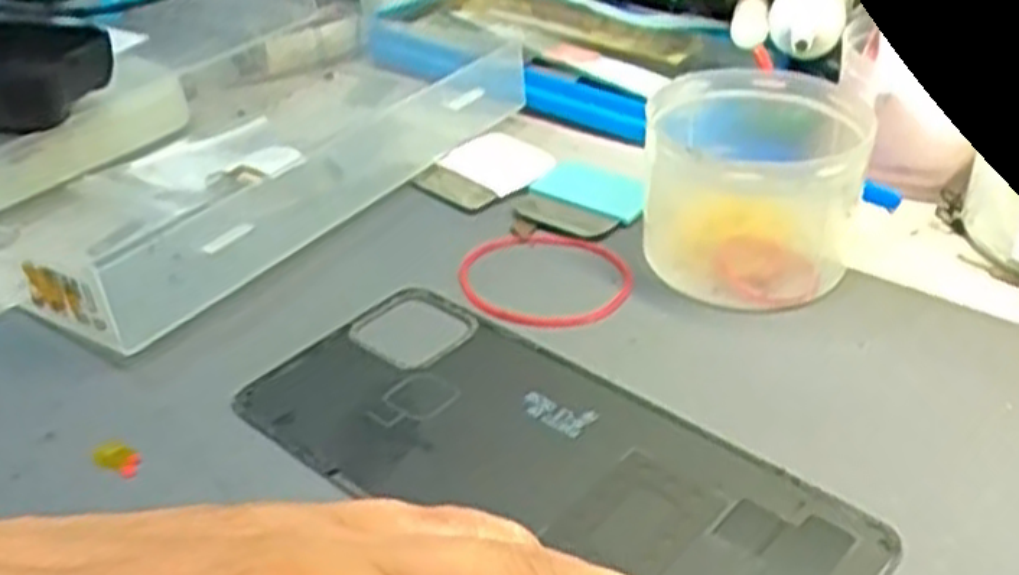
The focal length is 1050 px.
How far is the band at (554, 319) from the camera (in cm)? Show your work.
Edge pixels: (458, 266), (630, 295)
Real size ≈ 5.3 cm
Size in the image = √((630 − 458)² + (295 − 266)²) = 174 px
Distance = focal length × real size / size in the image = 1050 × 5.3 / 174 = 32.0 cm
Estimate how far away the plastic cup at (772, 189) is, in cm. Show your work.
Edge pixels: (758, 70), (758, 310)
Real size ≈ 7.4 cm
Size in the image = 310 − 70 = 240 px
Distance = focal length × real size / size in the image = 1050 × 7.4 / 240 = 32.4 cm
